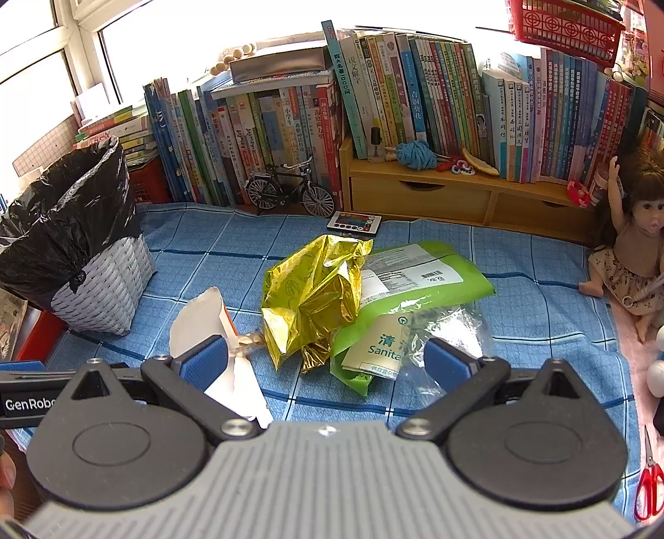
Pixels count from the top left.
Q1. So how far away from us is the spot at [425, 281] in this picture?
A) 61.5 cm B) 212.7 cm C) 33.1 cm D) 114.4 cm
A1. C) 33.1 cm

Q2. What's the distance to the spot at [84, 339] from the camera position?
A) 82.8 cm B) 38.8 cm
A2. B) 38.8 cm

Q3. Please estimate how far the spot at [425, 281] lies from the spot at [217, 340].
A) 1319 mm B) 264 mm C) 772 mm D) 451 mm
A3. B) 264 mm

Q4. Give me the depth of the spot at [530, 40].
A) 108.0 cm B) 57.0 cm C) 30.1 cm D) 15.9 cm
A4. C) 30.1 cm

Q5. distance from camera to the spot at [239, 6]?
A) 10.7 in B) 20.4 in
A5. B) 20.4 in

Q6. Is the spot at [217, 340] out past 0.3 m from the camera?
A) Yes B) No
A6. B) No

